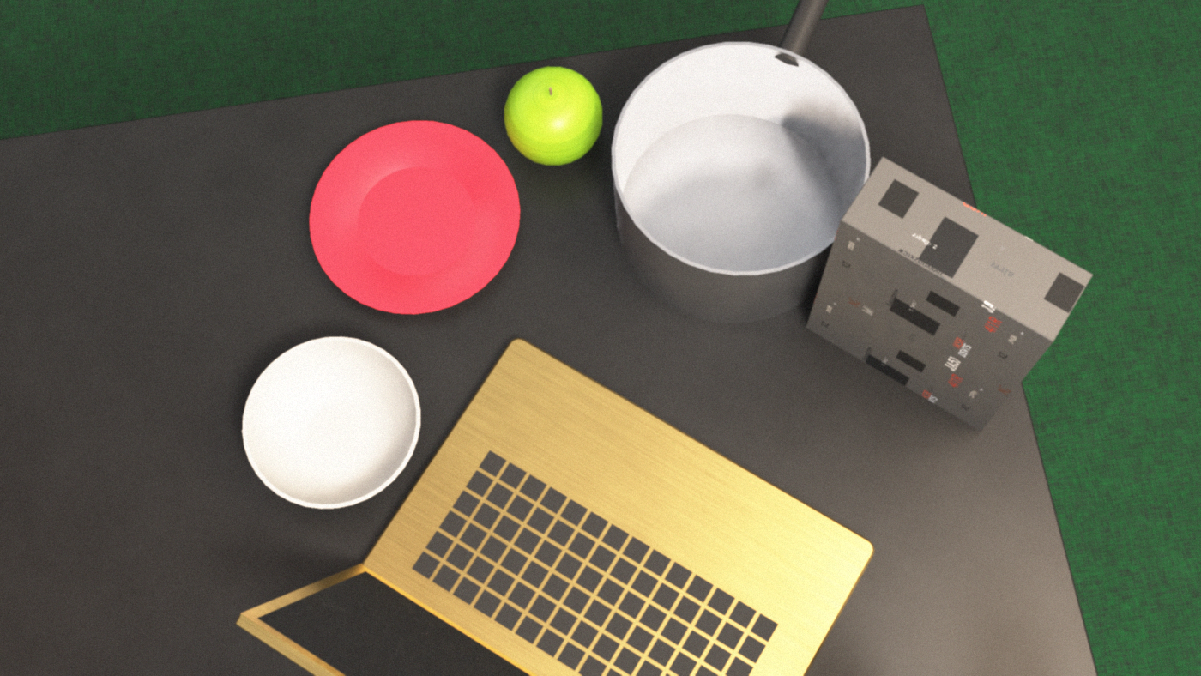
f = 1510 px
Which is at less depth: the box located at (941, 294) or the plate located at (414, 217)? Answer in a sentence. The box is the nearer one.
Which is nearer to the camera, would you say: the point at (868, 190) or the bowl located at (331, 422)? Answer in a sentence. The point at (868, 190) is closer.
distance camera the laptop located at (576, 552)
No need to be exact. Tell me briefly. Maybe 1.2 m.
Estimate the distance that separates the bowl located at (331, 422) and the point at (739, 21). No need to be exact. Tell me briefly. Around 1.2 m.
How far are the box located at (941, 294) and the plate located at (414, 217) from each other? No need to be exact. Tell me briefly. Best guess: 0.5 m.
Let me know the depth of the point at (356, 395). No need to be exact. Tell me briefly. Roughly 1.2 m.
